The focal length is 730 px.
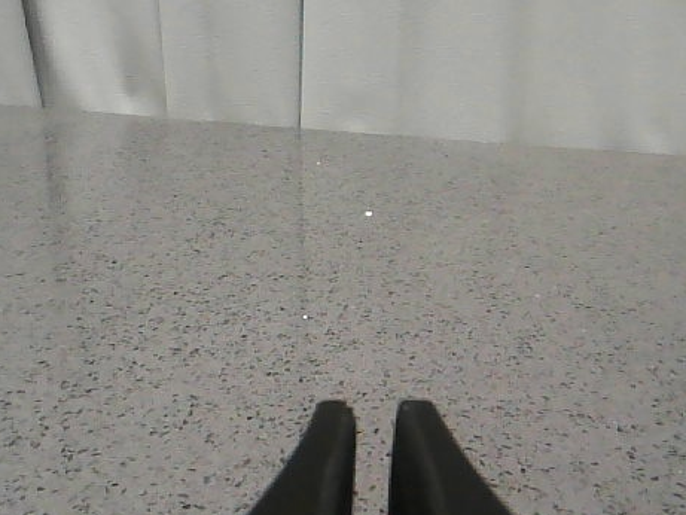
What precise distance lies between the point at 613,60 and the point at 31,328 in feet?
1.542

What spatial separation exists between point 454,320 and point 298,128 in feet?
1.136

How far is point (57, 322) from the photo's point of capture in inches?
12.95

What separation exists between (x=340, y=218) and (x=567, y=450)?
22.9 centimetres

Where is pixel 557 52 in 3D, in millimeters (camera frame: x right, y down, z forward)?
(172, -165, 582)

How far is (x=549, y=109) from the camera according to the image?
0.601 m

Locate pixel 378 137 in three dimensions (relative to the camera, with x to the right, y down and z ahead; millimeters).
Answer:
(30, -102, 619)

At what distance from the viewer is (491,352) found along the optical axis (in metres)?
0.310

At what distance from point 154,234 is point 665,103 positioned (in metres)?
0.415

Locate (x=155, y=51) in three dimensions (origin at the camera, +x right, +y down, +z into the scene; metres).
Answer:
(-0.159, -0.176, 0.634)

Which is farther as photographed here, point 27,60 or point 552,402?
point 27,60

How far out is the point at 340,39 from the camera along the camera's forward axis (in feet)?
1.971

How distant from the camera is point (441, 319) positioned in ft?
1.099

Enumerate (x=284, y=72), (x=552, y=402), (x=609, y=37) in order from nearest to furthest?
(x=552, y=402) → (x=609, y=37) → (x=284, y=72)

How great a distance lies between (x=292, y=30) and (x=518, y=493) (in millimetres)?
466

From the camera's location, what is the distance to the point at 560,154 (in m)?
0.585

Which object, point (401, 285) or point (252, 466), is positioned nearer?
point (252, 466)

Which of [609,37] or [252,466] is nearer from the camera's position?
[252,466]

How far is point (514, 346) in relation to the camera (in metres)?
0.314

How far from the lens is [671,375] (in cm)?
29.5

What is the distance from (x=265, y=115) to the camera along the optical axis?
640 mm

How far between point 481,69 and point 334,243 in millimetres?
262

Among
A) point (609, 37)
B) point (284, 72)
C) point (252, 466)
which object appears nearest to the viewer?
point (252, 466)
